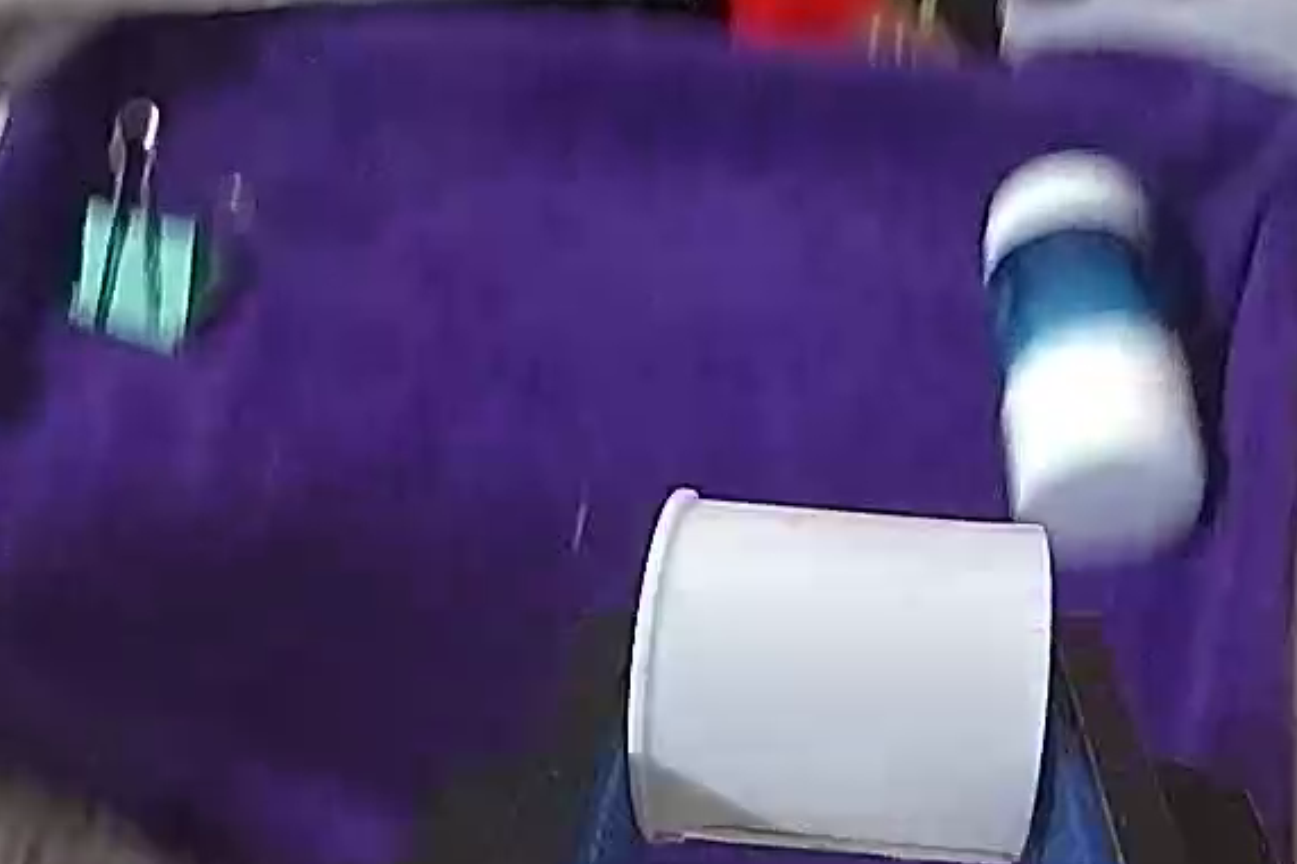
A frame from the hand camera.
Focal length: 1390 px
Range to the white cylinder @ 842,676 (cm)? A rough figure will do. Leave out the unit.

10

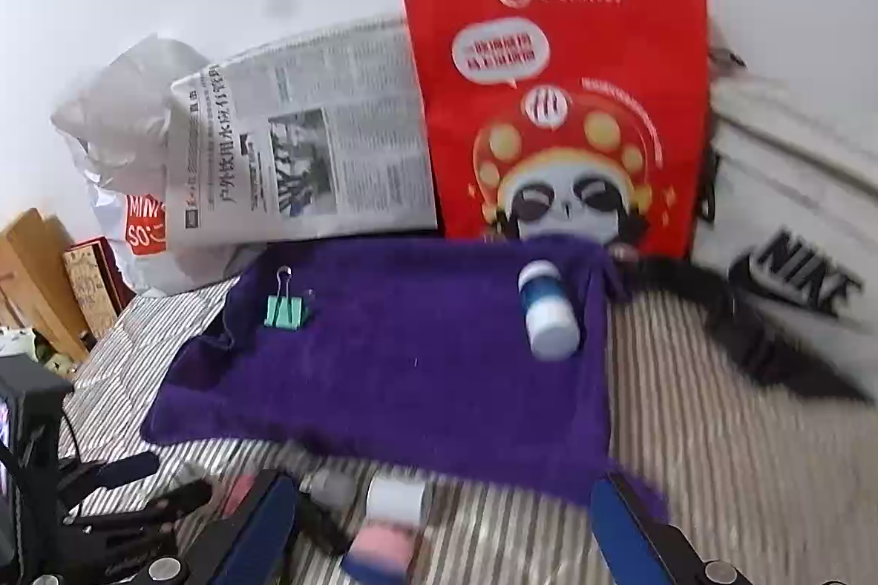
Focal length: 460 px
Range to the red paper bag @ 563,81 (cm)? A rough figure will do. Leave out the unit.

29

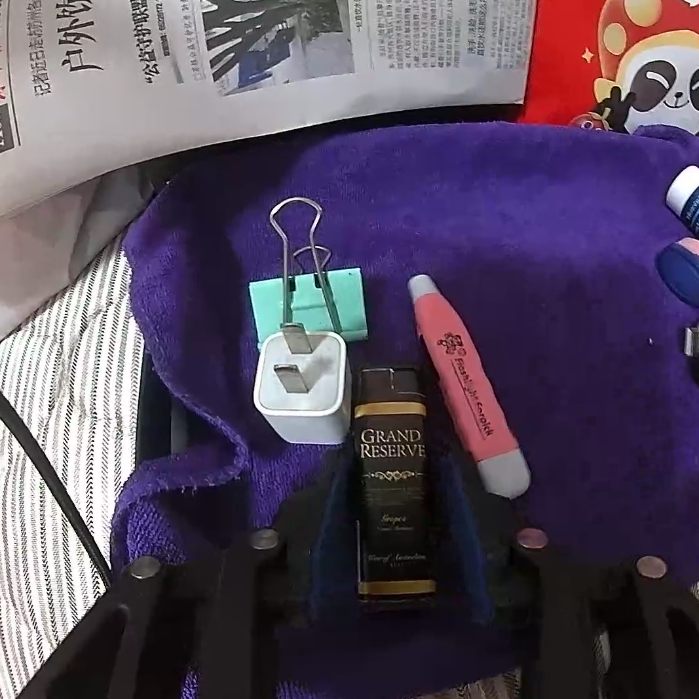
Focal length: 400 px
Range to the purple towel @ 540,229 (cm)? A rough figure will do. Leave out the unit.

18

